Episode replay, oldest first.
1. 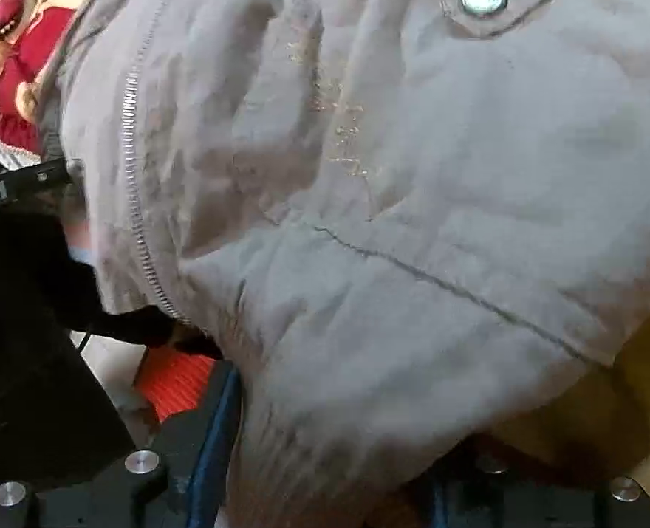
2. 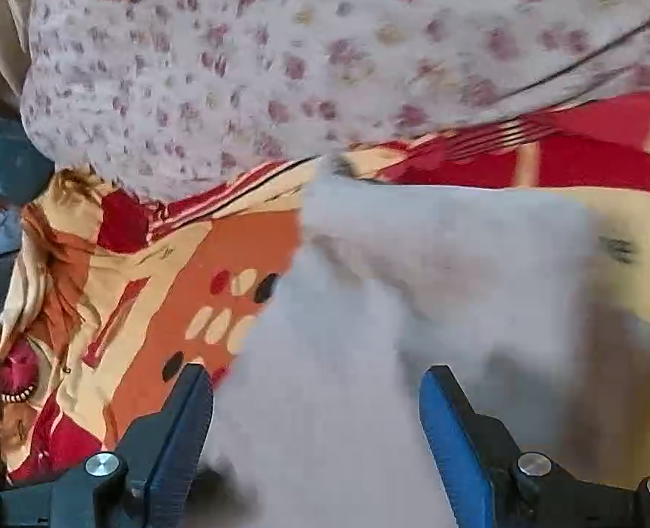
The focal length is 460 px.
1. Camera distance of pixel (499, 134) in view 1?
Around 105 millimetres.
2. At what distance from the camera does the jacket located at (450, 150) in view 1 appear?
Its depth is about 110 millimetres.
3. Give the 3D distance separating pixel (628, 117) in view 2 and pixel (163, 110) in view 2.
About 579 millimetres apart.
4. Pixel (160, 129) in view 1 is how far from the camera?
147 millimetres.
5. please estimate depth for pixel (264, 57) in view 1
I'd say 139 millimetres.
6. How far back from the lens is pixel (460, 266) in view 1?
Looks like 102 millimetres.
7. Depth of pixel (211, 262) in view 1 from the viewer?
Around 145 millimetres.
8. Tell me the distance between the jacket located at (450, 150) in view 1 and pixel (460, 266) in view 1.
Somewhere around 30 millimetres.
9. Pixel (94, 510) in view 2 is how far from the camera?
Approximately 62 millimetres.
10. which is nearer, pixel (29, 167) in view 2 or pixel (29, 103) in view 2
Pretty sure it's pixel (29, 103) in view 2.
